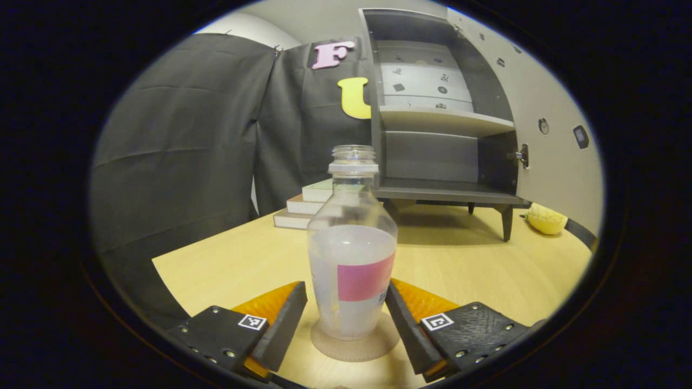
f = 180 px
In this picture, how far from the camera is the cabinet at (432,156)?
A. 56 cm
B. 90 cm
A.
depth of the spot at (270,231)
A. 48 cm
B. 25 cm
A.
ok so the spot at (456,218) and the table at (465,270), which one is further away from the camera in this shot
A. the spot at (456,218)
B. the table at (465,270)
A.
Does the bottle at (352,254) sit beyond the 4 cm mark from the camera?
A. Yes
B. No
A.
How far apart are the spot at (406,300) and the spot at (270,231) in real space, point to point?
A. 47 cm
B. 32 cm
A.
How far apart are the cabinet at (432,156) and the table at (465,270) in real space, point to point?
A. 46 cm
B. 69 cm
A.
